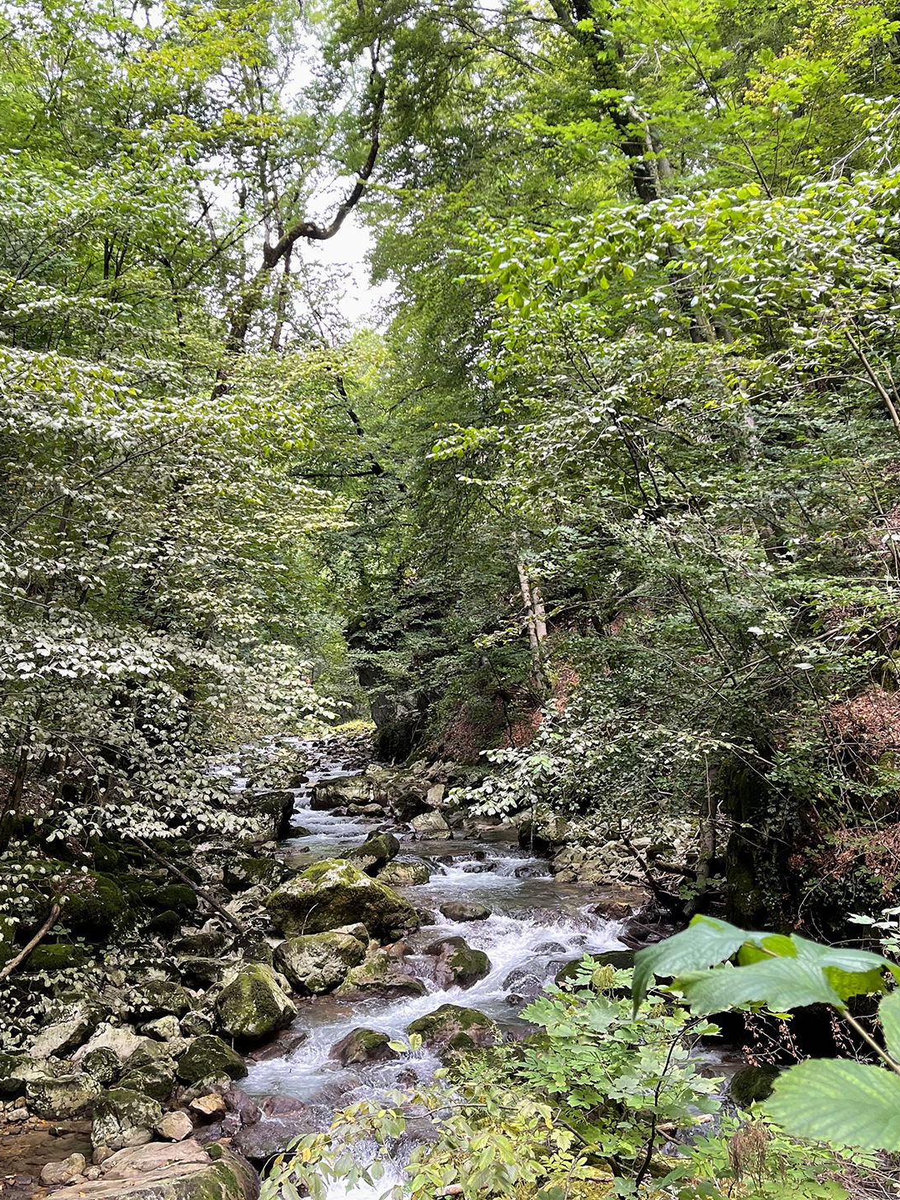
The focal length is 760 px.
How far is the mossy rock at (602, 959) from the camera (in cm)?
327.7
